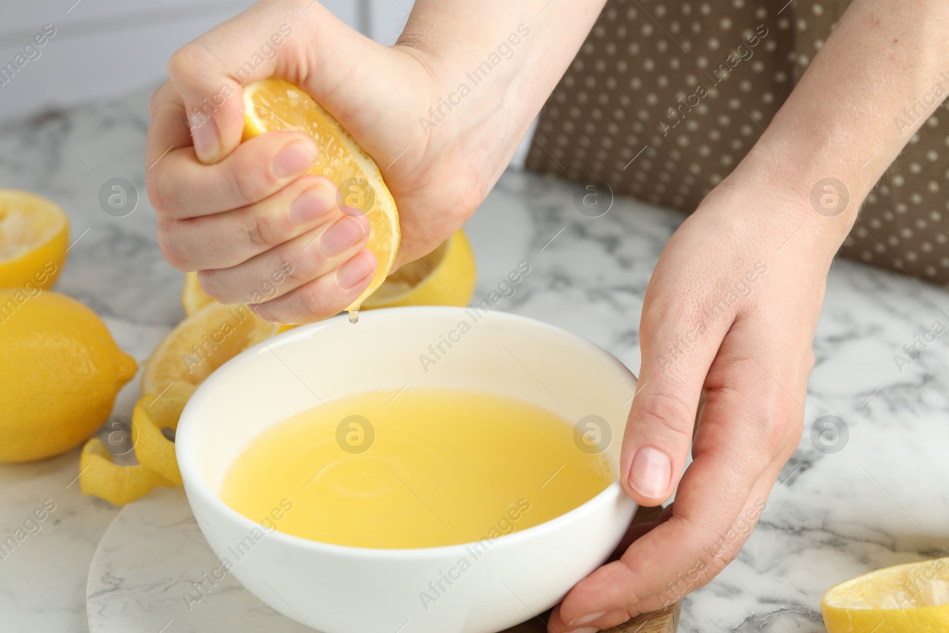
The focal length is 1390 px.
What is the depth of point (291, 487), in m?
0.52
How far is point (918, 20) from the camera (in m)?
0.55
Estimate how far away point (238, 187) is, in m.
0.47
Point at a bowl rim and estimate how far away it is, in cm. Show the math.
Location: (379, 552)
Edges: (175, 450), (615, 438)
Span in pixels = sqrt((615 - 175)^2 + (450 - 438)^2) = 440 px
Real span: about 14.5 cm
Distance from the camera = focal length * real span / span in pixels = 1390 * 14.5 / 440 = 45.8 cm
